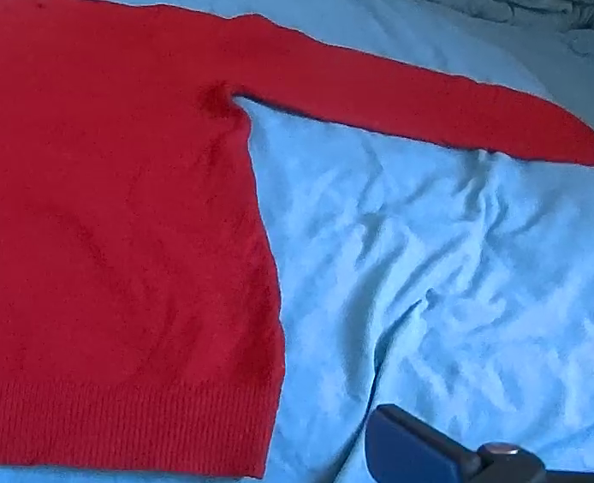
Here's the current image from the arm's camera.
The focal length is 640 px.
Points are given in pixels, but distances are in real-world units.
Point column 2, row 169 lies at a distance from point column 195, row 436 of about two hundred fourteen millimetres.
Seen from the camera, point column 323, row 222 lies at a depth of three hundred ninety-one millimetres.
The depth at point column 195, row 436 is two hundred sixty-three millimetres.
The distance between the camera and point column 168, row 363 comes out to two hundred eighty-six millimetres.
From the lens, point column 158, row 392 is about two hundred seventy-four millimetres away.
